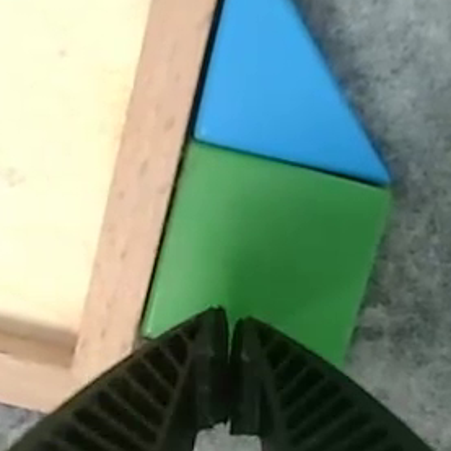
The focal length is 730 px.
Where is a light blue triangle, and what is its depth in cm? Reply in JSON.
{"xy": [274, 74], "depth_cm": 12.0}
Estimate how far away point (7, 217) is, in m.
0.13
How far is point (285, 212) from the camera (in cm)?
12.4
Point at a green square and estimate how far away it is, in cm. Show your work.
Pixel: (271, 249)
Opposite edges: (164, 236), (365, 286)
Size in pixels = sqrt((365 - 164)**2 + (286 - 236)**2) = 207 px
Physical size ~ 3.5 cm
Depth = focal length * physical size / size in pixels = 730 * 3.5 / 207 = 12.3 cm
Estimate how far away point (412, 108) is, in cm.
13.1
